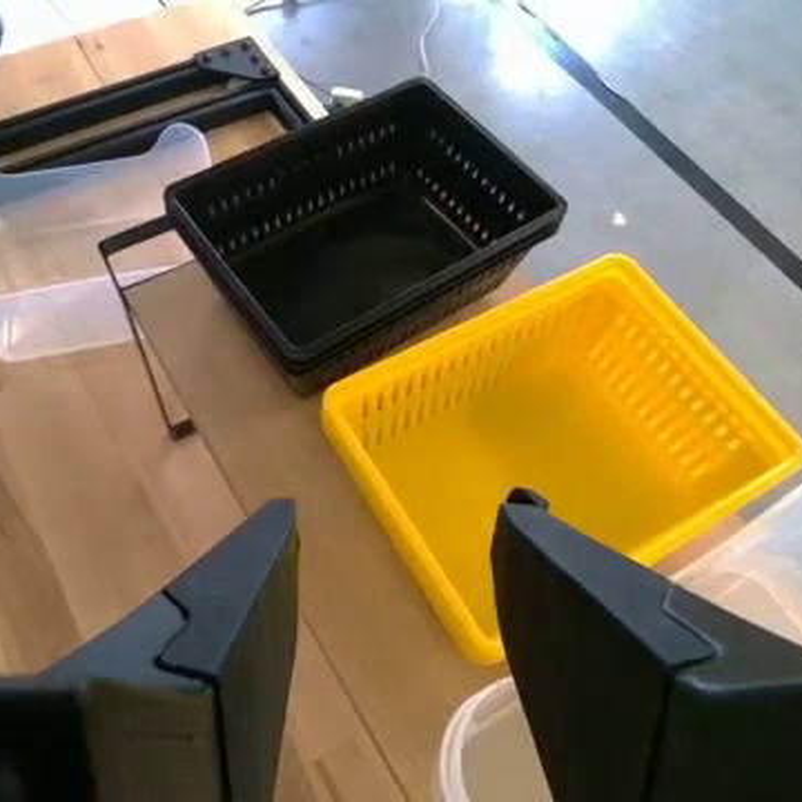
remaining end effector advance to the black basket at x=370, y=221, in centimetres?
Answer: 34.6
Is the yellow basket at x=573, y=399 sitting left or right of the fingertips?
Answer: right
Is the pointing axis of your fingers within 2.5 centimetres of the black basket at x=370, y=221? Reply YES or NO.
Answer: YES
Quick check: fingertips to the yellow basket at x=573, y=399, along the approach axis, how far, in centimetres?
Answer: 23.1
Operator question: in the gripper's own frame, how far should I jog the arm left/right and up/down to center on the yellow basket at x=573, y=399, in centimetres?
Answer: right: 10.5 / down: 6.4
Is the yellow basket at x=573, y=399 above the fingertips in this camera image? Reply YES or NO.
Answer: YES
